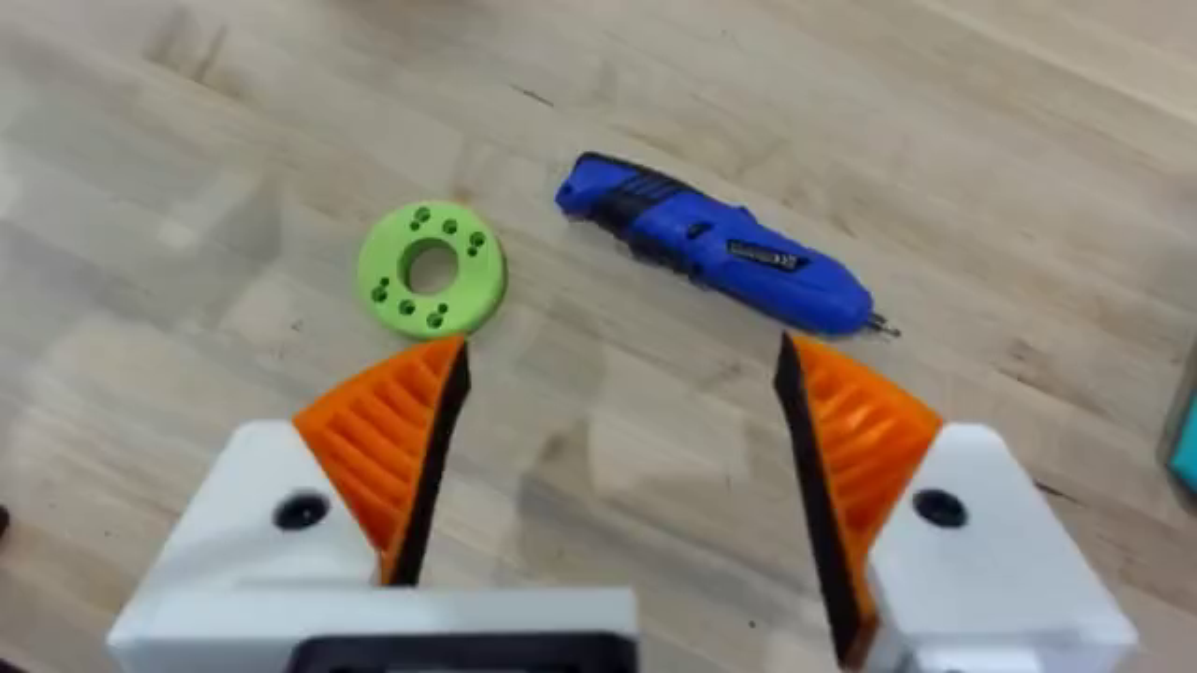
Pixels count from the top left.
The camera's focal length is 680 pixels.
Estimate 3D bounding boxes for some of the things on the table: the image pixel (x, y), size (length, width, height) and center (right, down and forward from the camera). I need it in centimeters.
blue electric screwdriver: [661, 217]; [20.5, 4.7, 4.2]; [7.6, -4.9, 41.2] cm
green plastic ring: [386, 255]; [8.7, 8.1, 2.0]; [-9.9, -3.8, 42.1] cm

